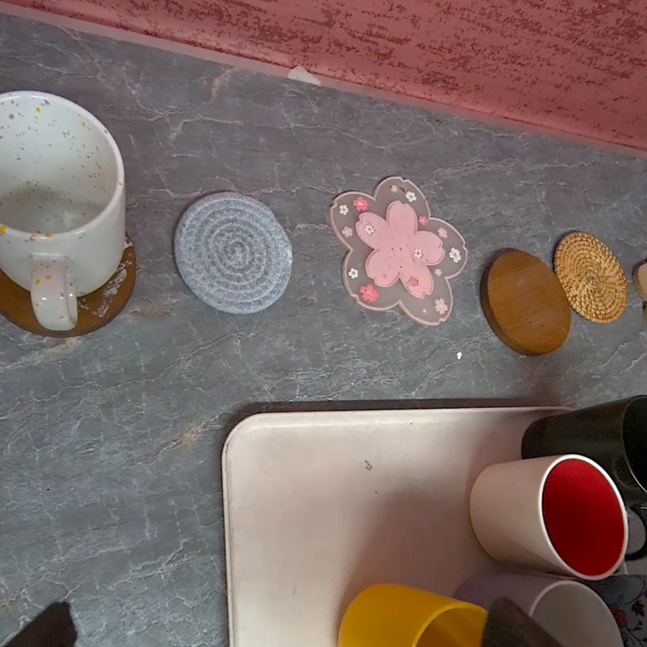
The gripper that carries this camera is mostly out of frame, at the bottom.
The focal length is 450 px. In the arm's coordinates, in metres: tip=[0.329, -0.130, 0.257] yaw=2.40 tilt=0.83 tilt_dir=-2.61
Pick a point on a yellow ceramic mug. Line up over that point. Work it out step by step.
Yellow ceramic mug: at (408, 643)
Going straight down, the gripper lands at: (175, 554)
Error right in the picture ≈ 0.130 m
Error up in the picture ≈ -0.045 m
Picture right, in the arm's axes = (cos(yaw), sin(yaw)) = (cos(2.40), sin(2.40)) = (-0.737, 0.675)
Picture up, in the arm's axes = (-sin(yaw), cos(yaw)) = (-0.675, -0.737)
Move = error right · picture right + error up · picture up = 0.130 · (-0.737, 0.675) + (-0.045) · (-0.675, -0.737) = (-0.065, 0.121) m
Target = tip + move = (0.329, -0.130) + (-0.065, 0.121) = (0.264, -0.009) m
Distance to move = √((-0.065)² + 0.121²) = 0.137 m
Lined up before moving (within 0.02 m)? 0.137 ≥ 0.02, so no
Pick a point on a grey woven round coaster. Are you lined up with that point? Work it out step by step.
Grey woven round coaster: at (232, 248)
Going straight down, the gripper lands at: (175, 554)
Error right in the picture ≈ 0.034 m
Error up in the picture ≈ 0.234 m
Picture right, in the arm's axes = (cos(yaw), sin(yaw)) = (cos(2.40), sin(2.40)) = (-0.737, 0.675)
Picture up, in the arm's axes = (-sin(yaw), cos(yaw)) = (-0.675, -0.737)
Move = error right · picture right + error up · picture up = 0.034 · (-0.737, 0.675) + 0.234 · (-0.675, -0.737) = (-0.183, -0.150) m
Target = tip + move = (0.329, -0.130) + (-0.183, -0.150) = (0.146, -0.280) m
Distance to move = √((-0.183)² + (-0.150)²) = 0.237 m
Lined up (within 0.02 m)? 0.237 ≥ 0.02, so no
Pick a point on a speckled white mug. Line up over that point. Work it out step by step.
Speckled white mug: at (30, 154)
Going straight down, the gripper lands at: (175, 554)
Error right in the picture ≈ -0.116 m
Error up in the picture ≈ 0.239 m
Picture right, in the arm's axes = (cos(yaw), sin(yaw)) = (cos(2.40), sin(2.40)) = (-0.737, 0.675)
Picture up, in the arm's axes = (-sin(yaw), cos(yaw)) = (-0.675, -0.737)
Move = error right · picture right + error up · picture up = -0.116 · (-0.737, 0.675) + 0.239 · (-0.675, -0.737) = (-0.076, -0.254) m
Target = tip + move = (0.329, -0.130) + (-0.076, -0.254) = (0.253, -0.384) m
Distance to move = √((-0.076)² + (-0.254)²) = 0.265 m
Lined up before moving (within 0.02 m)? 0.265 ≥ 0.02, so no
